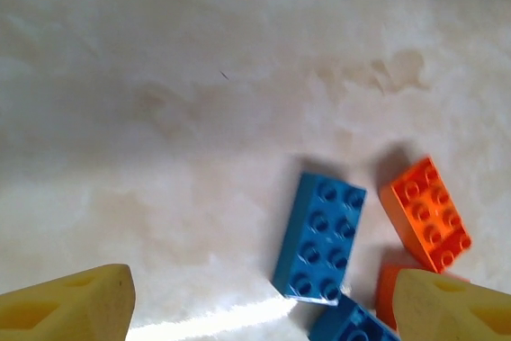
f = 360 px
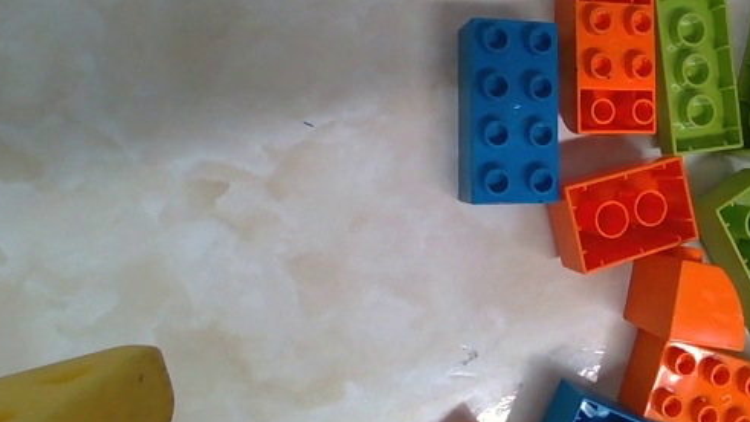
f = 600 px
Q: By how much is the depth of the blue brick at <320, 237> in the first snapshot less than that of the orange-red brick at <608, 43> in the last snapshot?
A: 36 mm
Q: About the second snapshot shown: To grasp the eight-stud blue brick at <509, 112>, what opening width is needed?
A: Approx. 35 mm
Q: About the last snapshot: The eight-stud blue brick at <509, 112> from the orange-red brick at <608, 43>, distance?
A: Approx. 46 mm
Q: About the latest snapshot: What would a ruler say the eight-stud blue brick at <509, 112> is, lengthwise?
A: Approx. 62 mm
